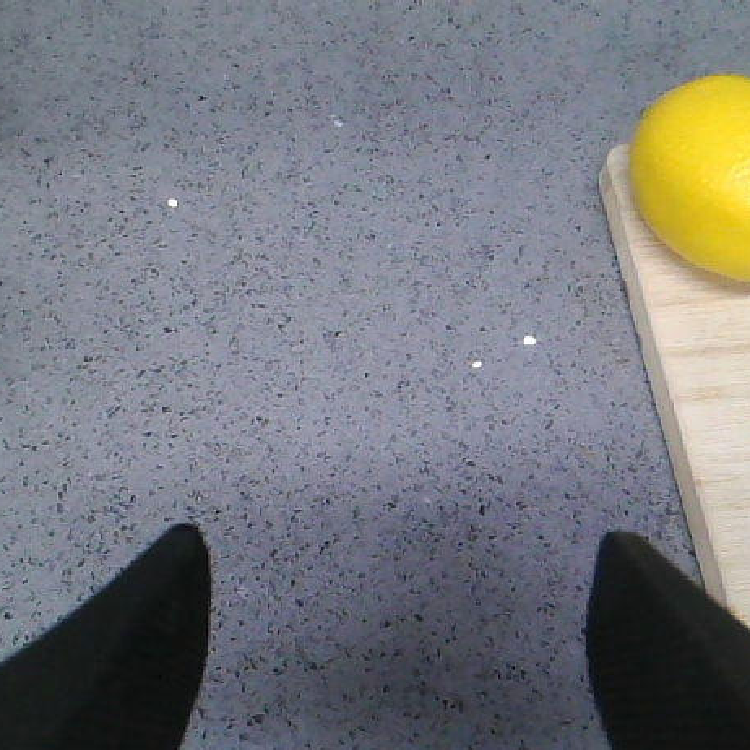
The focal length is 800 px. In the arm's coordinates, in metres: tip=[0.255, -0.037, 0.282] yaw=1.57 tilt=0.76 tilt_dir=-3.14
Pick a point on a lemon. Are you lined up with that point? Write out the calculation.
Lemon: at (742, 169)
Spot straight below the gripper: (388, 652)
Gap right in the image: about 0.114 m
Gap up in the image: about 0.152 m
Image right, in the arm's axes = (cos(yaw), sin(yaw)) = (cos(1.57), sin(1.57)) = (0.001, 1.000)
Image up, in the arm's axes = (-sin(yaw), cos(yaw)) = (-1.000, 0.001)
Move = gap right * image right + gap up * image up = 0.114 * (0.001, 1.000) + 0.152 * (-1.000, 0.001) = (-0.152, 0.114) m
Goal = tip + move = (0.255, -0.037) + (-0.152, 0.114) = (0.103, 0.077) m
Distance to move = sqrt((-0.152)^2 + 0.114^2) = 0.190 m
Lined up (within 0.02 m)? 0.190 >= 0.02, so no
